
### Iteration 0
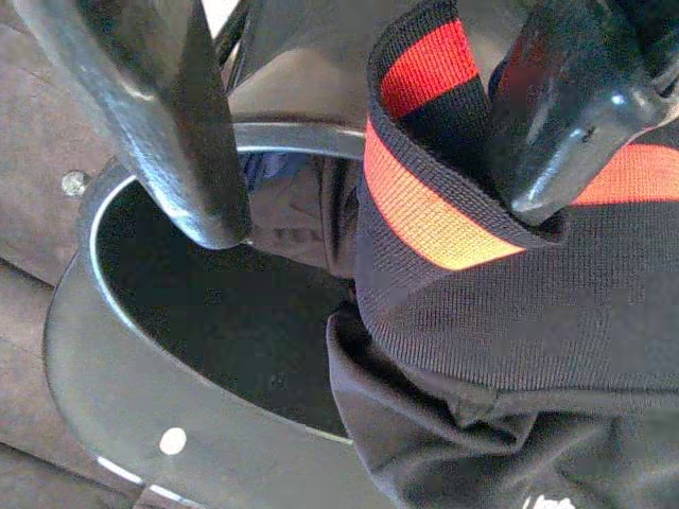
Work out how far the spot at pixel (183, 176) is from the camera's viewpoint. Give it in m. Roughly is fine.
0.07 metres
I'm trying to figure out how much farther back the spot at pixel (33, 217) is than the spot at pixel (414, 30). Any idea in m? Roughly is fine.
0.79 metres

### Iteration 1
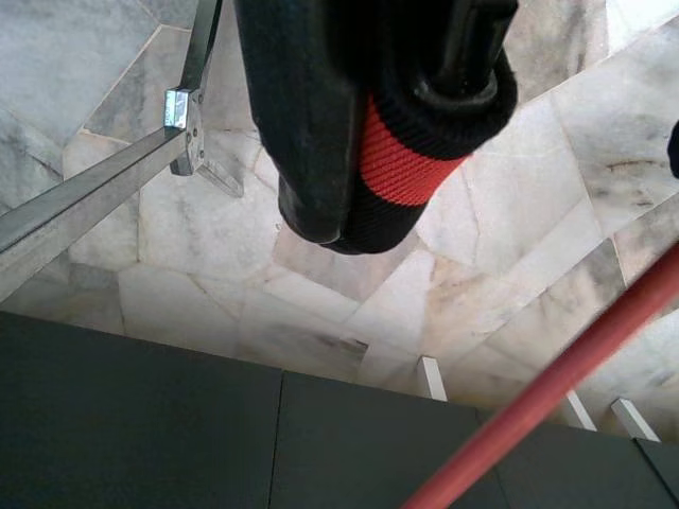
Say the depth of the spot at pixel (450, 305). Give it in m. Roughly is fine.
0.90 metres
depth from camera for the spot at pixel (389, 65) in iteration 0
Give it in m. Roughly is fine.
0.08 metres
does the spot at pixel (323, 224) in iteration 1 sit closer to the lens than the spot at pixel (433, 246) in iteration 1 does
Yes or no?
yes
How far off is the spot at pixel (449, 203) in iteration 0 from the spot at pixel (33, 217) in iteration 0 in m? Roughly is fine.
1.02 metres
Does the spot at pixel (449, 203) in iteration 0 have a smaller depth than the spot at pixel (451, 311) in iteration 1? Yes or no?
yes
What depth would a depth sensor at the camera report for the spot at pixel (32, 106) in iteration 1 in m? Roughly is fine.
0.73 metres
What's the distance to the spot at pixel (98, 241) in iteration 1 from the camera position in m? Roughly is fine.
0.79 metres
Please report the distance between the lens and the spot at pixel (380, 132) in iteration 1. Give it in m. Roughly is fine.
0.06 metres
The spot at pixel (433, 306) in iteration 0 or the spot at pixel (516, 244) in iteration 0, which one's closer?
the spot at pixel (516, 244) in iteration 0
